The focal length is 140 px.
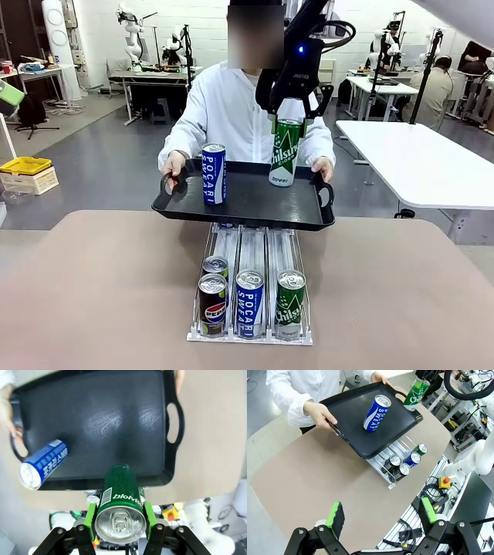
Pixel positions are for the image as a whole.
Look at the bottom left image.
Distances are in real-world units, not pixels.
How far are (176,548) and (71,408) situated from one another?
1.114ft

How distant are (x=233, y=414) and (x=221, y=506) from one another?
1.89m

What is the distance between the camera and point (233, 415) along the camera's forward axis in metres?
0.41

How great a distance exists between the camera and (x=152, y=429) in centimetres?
32.6

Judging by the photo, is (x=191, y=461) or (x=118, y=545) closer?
(x=191, y=461)

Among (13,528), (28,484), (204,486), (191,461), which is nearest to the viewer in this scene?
(28,484)

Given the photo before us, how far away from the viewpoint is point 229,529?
2.02 m

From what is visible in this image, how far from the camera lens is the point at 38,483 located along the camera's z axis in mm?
223

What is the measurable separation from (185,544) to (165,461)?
288mm

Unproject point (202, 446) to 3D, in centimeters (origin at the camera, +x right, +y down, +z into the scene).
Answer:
(30.4, -7.3, 48.0)

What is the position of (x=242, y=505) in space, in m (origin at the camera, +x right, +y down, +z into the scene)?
(1.693, 0.560, 1.427)

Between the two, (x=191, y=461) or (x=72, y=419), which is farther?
(x=191, y=461)

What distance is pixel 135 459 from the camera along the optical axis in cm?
35.2

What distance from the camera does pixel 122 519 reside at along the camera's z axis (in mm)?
118

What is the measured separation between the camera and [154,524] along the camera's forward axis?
10.0 centimetres

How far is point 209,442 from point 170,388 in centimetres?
31.1

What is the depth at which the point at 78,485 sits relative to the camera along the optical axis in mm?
359
